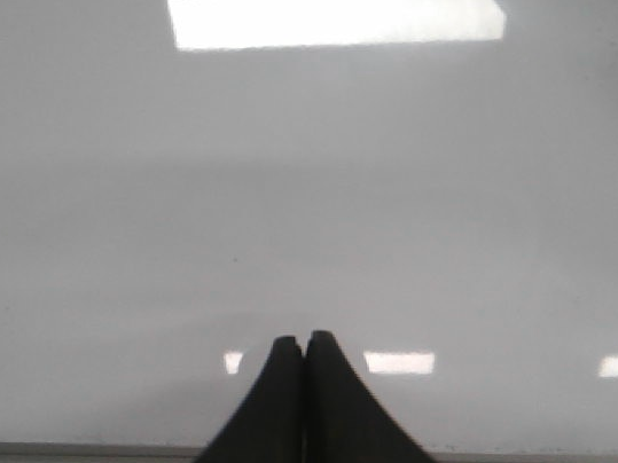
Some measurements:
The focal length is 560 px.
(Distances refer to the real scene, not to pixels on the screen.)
The vector from pixel (236, 14) to pixel (425, 194) has a length of 0.08m.
The depth of pixel (281, 2) is 0.17m.
Seen from the camera, pixel (491, 209) lies at a depth of 0.17m.
A straight line from pixel (491, 209) to pixel (6, 41) would be 0.15m long.
